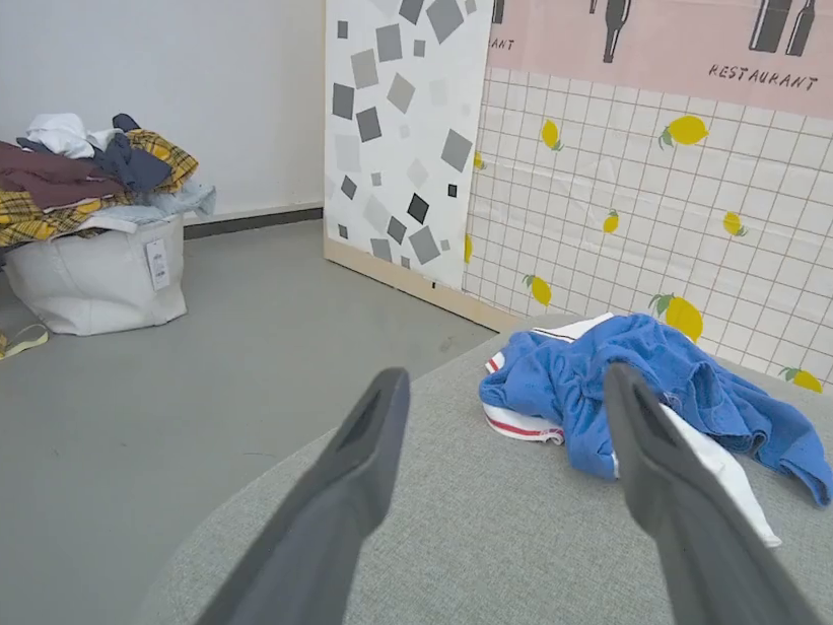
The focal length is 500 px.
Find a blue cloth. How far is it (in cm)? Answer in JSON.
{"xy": [549, 382], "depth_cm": 36.2}
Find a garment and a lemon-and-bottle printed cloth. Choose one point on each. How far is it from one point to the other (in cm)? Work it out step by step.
Garment: at (62, 181), depth ≈ 94.7 cm
Lemon-and-bottle printed cloth: at (3, 221), depth ≈ 89.4 cm
Difference across the image ≈ 11.7 cm
Depth difference = 94.7 - 89.4 = 5.3 cm
Total distance = √(difference across the image² + depth difference²) = √(11.7² + 5.3²) = 12.8 cm
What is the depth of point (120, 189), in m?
1.025
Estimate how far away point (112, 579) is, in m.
0.635
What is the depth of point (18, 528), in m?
0.686
